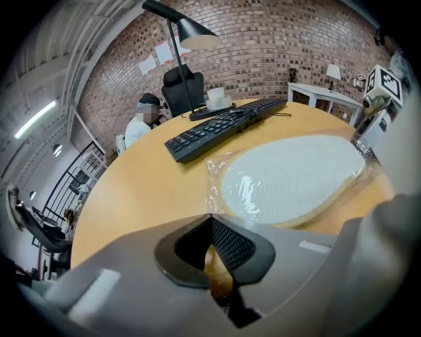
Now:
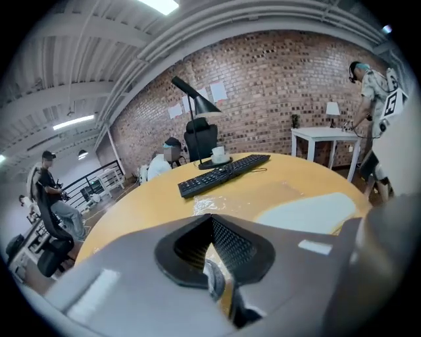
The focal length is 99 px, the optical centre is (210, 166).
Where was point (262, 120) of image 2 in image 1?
[256, 69]
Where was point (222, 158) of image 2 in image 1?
[222, 103]
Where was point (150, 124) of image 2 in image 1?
[120, 88]
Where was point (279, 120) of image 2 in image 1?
[276, 72]
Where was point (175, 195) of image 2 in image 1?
[163, 160]
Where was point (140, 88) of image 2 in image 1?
[102, 51]
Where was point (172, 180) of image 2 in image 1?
[156, 141]
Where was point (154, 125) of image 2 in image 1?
[124, 88]
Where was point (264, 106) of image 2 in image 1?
[258, 54]
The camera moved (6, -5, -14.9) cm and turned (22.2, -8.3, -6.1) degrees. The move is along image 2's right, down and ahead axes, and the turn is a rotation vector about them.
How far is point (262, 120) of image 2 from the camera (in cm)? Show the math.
Same point in image 1: (256, 69)
Lens distortion: too large to triangulate
Depth ≈ 132.9 cm
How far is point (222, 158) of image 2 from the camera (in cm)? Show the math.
Same point in image 1: (222, 103)
Lens distortion: too large to triangulate
Depth ≈ 57.3 cm
